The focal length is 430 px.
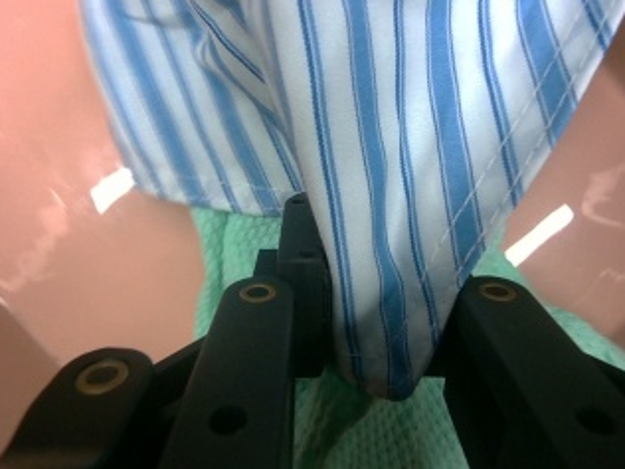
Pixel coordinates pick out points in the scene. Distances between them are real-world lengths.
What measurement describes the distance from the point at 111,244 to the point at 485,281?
0.106 metres

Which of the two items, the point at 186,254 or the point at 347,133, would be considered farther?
the point at 186,254

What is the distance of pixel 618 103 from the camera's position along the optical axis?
11.2cm

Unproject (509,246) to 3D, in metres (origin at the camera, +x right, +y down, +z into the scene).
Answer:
(0.055, 0.003, 0.119)

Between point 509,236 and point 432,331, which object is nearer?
point 432,331

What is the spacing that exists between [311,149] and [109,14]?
0.220 ft

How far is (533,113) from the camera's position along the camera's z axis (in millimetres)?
70

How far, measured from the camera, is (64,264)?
13.3cm

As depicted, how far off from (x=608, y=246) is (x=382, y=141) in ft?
0.277

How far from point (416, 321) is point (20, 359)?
0.122 meters

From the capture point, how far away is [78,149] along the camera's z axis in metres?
0.128

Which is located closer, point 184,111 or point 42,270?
point 184,111

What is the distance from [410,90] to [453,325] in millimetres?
43

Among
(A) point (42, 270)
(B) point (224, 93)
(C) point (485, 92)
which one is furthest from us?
(A) point (42, 270)

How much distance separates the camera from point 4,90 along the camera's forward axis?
0.417 feet

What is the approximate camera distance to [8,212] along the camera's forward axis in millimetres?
132

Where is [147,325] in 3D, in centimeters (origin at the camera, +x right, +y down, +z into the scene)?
(-5.0, 2.8, 13.2)

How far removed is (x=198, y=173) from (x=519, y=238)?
89 mm

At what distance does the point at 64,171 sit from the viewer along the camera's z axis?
129mm

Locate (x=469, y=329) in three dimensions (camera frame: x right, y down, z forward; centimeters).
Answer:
(2.7, 1.6, 7.2)

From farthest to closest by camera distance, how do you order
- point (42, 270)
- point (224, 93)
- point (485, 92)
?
point (42, 270) → point (224, 93) → point (485, 92)

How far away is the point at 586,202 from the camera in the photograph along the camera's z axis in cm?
11.6

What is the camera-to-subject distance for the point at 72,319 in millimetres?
135
